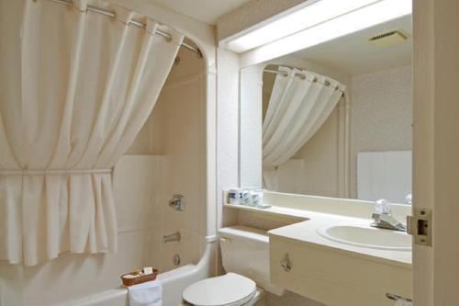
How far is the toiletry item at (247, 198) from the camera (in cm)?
212.5
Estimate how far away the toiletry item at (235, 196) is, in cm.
214.3
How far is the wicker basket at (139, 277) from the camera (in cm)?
168.3
